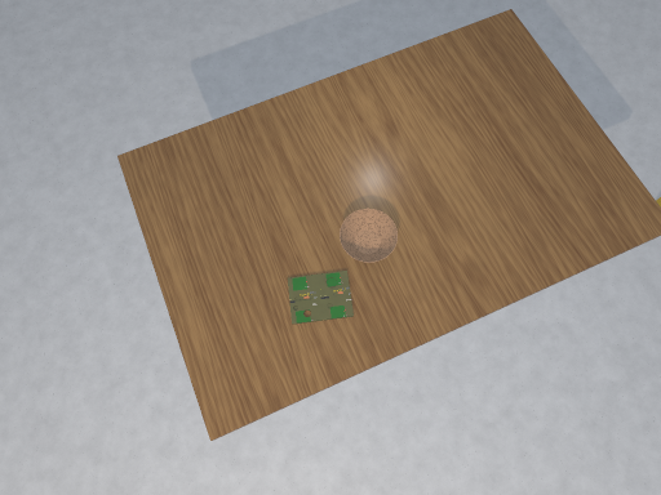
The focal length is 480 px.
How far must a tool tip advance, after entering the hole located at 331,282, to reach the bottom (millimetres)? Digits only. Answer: 3
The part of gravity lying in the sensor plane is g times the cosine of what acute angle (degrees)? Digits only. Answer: 70
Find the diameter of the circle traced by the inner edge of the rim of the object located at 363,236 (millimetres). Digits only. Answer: 131
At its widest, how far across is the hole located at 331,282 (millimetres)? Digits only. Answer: 26
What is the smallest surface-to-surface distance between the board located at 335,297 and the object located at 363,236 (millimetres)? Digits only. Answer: 37
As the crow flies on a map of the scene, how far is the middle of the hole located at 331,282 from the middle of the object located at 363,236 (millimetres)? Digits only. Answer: 133
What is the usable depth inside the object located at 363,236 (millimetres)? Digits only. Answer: 45
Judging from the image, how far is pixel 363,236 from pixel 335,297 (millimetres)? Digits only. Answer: 165
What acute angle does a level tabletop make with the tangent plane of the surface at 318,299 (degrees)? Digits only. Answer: 1
